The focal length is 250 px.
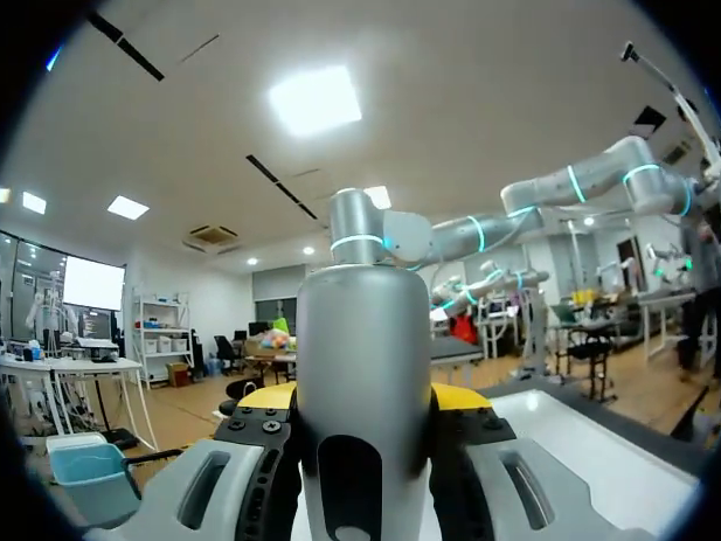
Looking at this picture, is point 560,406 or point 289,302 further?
point 289,302

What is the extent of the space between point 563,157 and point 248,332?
6980mm

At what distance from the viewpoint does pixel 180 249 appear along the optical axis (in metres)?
3.979

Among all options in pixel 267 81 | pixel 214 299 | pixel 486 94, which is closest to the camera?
pixel 267 81

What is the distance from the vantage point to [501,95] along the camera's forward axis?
144.6cm

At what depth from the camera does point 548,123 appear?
1.610 metres

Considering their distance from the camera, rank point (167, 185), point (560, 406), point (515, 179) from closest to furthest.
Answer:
1. point (560, 406)
2. point (167, 185)
3. point (515, 179)

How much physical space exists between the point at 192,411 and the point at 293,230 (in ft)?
10.392

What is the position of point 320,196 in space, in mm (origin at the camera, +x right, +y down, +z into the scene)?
(-523, -966, 3121)

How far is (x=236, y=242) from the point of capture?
4153 mm

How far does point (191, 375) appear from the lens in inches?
134.10

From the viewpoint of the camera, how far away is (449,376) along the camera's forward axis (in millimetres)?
2278

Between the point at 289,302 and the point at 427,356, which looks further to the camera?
the point at 289,302

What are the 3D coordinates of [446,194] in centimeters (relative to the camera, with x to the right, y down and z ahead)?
(120.9, -108.2, 323.1)

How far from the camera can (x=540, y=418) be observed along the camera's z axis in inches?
12.13

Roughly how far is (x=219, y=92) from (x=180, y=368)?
4008mm

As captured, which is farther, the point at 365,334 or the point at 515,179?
the point at 515,179

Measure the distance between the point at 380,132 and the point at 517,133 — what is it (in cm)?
143.4

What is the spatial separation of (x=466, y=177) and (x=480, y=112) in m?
1.149

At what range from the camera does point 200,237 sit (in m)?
3.675

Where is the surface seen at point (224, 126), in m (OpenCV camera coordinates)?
(-1.180, -1.253, 1.643)

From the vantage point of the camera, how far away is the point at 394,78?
1432 mm

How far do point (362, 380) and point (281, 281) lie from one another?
5784 mm
